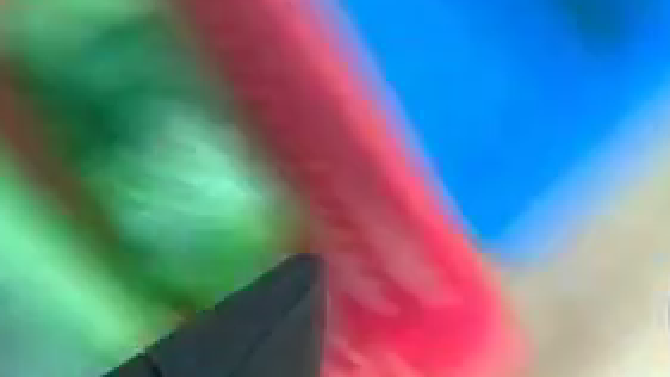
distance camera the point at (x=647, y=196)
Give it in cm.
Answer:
31.7 cm.
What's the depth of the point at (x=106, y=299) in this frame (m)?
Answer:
I'd say 0.193 m.
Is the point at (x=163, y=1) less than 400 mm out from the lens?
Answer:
yes
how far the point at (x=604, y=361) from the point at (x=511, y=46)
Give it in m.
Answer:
About 0.126 m apart.
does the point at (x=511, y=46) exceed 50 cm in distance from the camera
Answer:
no
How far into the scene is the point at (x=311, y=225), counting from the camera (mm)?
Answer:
Its depth is about 212 mm.
